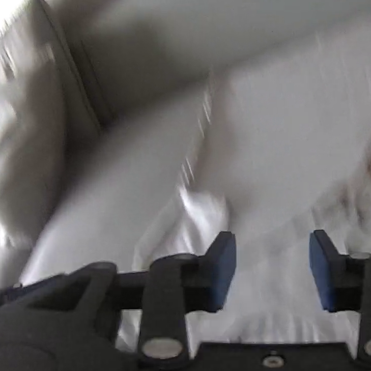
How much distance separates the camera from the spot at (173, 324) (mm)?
69 millimeters
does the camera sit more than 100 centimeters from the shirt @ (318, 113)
no
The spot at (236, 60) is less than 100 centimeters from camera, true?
yes
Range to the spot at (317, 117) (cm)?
45.3 centimeters
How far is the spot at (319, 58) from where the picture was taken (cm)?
53.7 centimeters
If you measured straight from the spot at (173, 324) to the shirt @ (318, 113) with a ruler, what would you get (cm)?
43.9 centimeters
